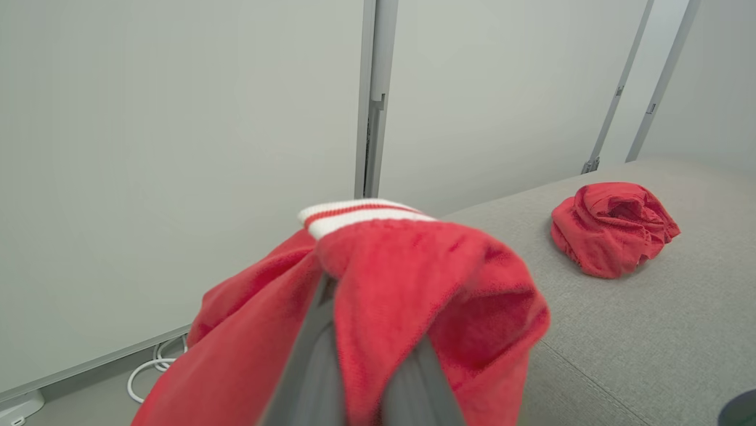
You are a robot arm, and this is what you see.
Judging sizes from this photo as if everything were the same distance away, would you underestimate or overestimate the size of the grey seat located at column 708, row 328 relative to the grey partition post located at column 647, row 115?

overestimate

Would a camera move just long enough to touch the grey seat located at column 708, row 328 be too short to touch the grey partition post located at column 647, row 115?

yes

